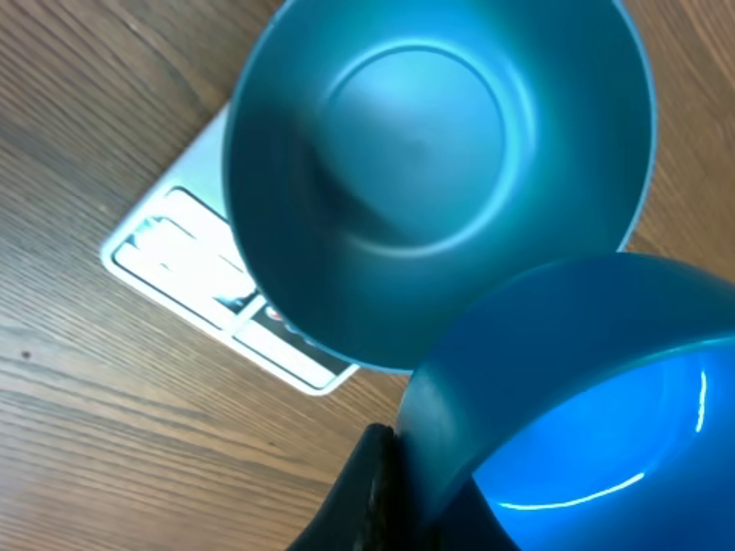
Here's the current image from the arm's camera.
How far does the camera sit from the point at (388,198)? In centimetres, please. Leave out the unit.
24.8
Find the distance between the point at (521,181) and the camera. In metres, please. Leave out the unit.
0.247
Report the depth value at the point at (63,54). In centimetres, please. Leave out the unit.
23.1
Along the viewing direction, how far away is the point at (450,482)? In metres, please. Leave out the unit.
0.064
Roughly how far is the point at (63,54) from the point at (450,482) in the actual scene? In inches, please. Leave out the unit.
10.0
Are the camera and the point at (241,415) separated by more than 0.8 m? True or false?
false
